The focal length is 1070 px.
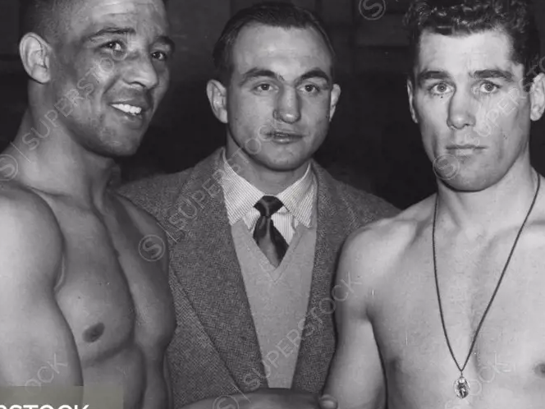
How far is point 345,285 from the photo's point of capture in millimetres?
2730

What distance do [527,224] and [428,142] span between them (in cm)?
31

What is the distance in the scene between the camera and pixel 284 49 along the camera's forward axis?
10.7 ft

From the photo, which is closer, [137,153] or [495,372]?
[495,372]

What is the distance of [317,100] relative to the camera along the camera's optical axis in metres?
3.25

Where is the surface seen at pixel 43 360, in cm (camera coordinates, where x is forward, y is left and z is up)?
(225, 48, -33)

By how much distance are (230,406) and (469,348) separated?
0.57m

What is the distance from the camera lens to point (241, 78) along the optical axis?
3272 mm

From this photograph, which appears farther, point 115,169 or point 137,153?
point 137,153

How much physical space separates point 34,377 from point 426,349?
91 centimetres

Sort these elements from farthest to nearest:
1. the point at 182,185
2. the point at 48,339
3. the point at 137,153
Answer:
1. the point at 137,153
2. the point at 182,185
3. the point at 48,339

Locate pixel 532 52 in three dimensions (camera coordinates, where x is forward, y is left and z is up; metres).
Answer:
(2.58, -0.63, 0.36)

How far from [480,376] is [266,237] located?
1027 millimetres

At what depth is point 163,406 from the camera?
2.61 metres

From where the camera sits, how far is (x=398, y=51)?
20.3 feet

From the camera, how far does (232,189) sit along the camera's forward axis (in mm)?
3324

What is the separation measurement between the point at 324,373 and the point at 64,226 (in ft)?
3.41

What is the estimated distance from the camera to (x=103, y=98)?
261cm

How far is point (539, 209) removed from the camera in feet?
8.46

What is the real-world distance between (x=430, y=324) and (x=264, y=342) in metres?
0.75

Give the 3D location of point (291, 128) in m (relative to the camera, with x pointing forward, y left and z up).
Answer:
(3.17, -0.06, 0.22)

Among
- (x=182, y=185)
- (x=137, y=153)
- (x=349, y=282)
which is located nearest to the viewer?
(x=349, y=282)

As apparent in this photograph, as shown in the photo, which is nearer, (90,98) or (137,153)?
(90,98)
